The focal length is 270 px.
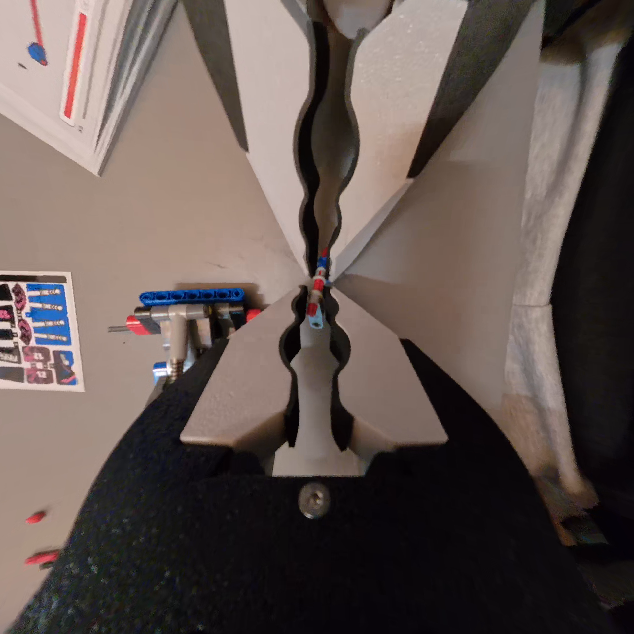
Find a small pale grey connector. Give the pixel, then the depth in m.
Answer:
[316, 297], 0.134 m

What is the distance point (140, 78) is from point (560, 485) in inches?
18.18

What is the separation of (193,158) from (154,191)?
0.030 m

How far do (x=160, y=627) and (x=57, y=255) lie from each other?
8.14 inches

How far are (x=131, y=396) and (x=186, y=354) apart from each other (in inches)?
3.56

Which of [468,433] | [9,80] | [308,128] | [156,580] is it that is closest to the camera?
[156,580]

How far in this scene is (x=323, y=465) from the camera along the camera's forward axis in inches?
7.13

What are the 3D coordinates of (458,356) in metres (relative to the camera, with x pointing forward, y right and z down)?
(0.166, 0.088, 0.024)

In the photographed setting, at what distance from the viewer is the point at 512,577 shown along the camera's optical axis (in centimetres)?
4.1

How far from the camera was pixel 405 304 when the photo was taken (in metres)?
0.162

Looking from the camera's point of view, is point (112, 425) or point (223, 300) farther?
point (112, 425)

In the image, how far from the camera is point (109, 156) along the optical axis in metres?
0.155

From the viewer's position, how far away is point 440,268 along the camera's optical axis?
0.518ft

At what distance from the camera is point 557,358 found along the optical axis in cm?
20.5

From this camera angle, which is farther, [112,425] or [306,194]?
[112,425]

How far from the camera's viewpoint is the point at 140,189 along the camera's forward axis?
0.157m

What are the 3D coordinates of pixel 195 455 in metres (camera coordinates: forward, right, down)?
(0.061, -0.028, 0.032)

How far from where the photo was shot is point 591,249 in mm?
176
